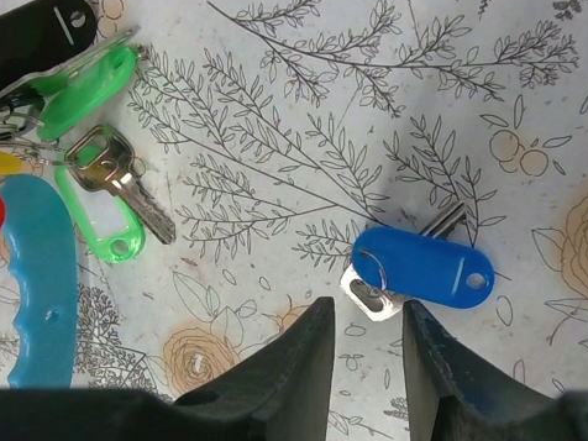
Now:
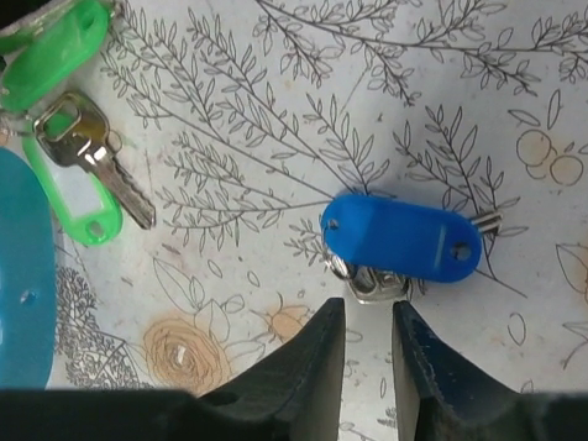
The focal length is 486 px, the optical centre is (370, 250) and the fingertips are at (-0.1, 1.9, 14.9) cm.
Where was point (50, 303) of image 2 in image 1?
[71, 321]
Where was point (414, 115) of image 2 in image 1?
[400, 125]
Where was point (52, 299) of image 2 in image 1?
[73, 317]
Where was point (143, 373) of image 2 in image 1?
[162, 384]
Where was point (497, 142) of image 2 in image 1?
[473, 143]
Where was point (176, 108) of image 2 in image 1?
[193, 133]
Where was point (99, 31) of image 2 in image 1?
[127, 69]
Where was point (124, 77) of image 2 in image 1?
[148, 110]
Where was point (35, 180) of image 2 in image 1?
[62, 206]
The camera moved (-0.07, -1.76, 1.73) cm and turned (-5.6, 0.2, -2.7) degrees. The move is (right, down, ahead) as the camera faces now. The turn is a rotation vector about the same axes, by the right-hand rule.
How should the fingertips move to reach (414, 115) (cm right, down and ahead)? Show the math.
Same point in image 1: (400, 125)
Lens distortion: small
Without the rotation = (400, 125) rotated by (5.6, -0.2, 2.7) degrees = (406, 75)
Disparity in y = 75 - 115 = -40 px
Pixels from centre = 75 - 250 = -175 px
Depth = (focal length · move down - pixels from centre · move ahead) / disparity = (486 · (-1.76) - (-175) · 1.73) / (-40) = (-855.36 - (-302.75)) / (-40) = -552.61 / (-40) = 13.8 cm
Right of the camera = (x - centre x) · depth / focal length = (414 - 370) · 13.8 / 486 = 1.2 cm
Down from the camera = (y - centre y) · depth / focal length = (115 - 250) · 13.8 / 486 = -3.8 cm
Offset = (right, down, depth) - fingertips = (1.2, -3.8, 13.8) - (-0.1, 1.9, 14.9) = (1.3, -5.7, -1.1) cm
If I closed now, would that point be between the fingertips? no
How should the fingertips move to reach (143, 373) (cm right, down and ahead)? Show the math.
Same point in image 1: (162, 384)
Lens distortion: small
Without the rotation = (162, 384) rotated by (5.6, -0.2, 2.7) degrees = (159, 325)
Disparity in y = 325 - 373 = -48 px
Pixels from centre = 325 - 250 = 75 px
Depth = (focal length · move down - pixels from centre · move ahead) / disparity = (486 · (-1.76) - 75 · 1.73) / (-48) = (-855.36 - 129.75) / (-48) = -985.11 / (-48) = 20.5 cm
Right of the camera = (x - centre x) · depth / focal length = (143 - 370) · 20.5 / 486 = -9.6 cm
Down from the camera = (y - centre y) · depth / focal length = (373 - 250) · 20.5 / 486 = 5.2 cm
Offset = (right, down, depth) - fingertips = (-9.6, 5.2, 20.5) - (-0.1, 1.9, 14.9) = (-9.5, 3.3, 5.6) cm
If I closed now, would that point be between the fingertips? no
